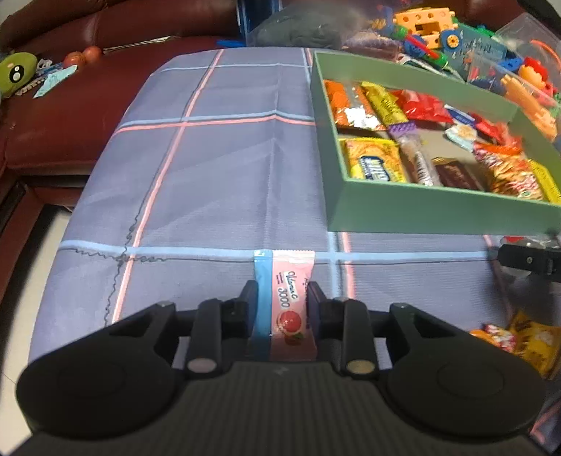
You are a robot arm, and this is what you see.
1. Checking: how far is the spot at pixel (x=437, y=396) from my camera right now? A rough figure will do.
44 millimeters
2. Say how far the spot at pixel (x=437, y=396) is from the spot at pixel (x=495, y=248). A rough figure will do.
240 millimeters
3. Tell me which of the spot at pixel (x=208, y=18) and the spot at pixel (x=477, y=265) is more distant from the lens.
The spot at pixel (x=208, y=18)
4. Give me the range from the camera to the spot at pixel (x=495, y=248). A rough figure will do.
205 millimeters
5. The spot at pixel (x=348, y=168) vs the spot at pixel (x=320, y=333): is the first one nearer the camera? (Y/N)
N
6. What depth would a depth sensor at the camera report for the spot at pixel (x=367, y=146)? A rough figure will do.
233 millimeters
